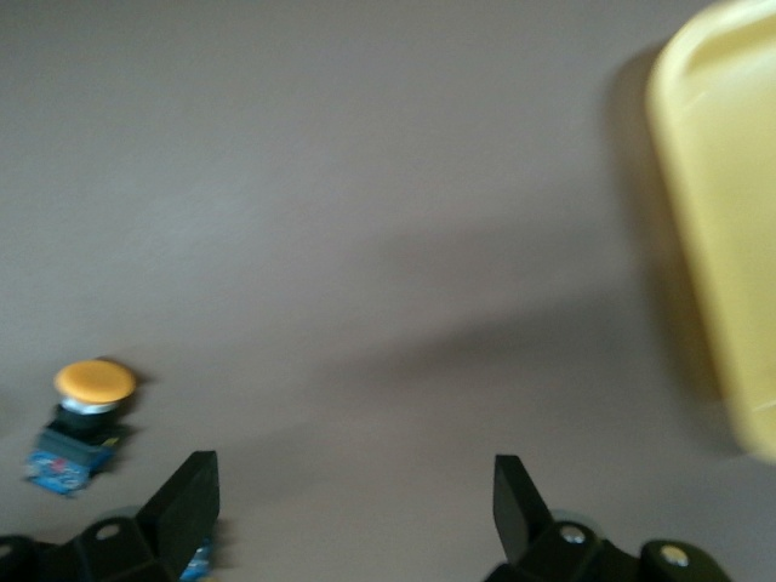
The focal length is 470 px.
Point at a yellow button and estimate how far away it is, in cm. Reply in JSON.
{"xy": [90, 381], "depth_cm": 27.6}
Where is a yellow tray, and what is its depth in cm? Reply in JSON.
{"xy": [712, 81], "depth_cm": 27.0}
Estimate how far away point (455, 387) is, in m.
0.303
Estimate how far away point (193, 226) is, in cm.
28.8
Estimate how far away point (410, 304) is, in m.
0.295
